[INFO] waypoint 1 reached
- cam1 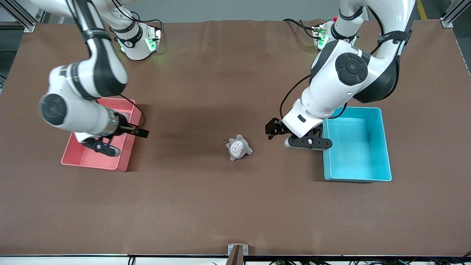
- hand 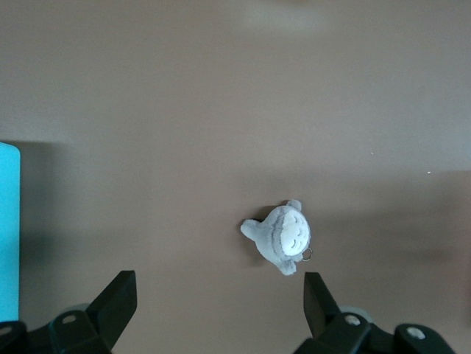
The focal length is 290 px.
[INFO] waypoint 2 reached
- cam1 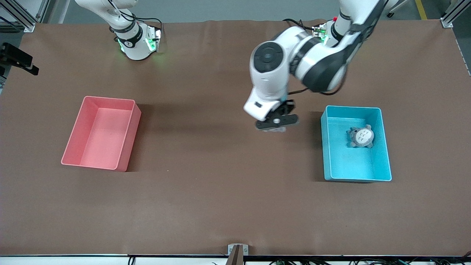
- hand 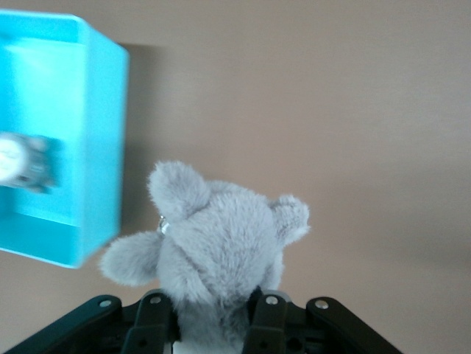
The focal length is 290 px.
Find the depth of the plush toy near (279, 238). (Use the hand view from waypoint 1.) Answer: The depth is 40.8 cm.
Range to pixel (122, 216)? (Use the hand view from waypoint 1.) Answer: Its depth is about 42.5 cm.
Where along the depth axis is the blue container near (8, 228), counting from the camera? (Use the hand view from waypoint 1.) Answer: About 34.5 cm.
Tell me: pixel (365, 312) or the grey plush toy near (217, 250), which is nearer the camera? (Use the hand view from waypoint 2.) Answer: I'd say the grey plush toy near (217, 250).
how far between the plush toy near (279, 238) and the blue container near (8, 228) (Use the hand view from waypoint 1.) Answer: Best guess: 34.7 cm.
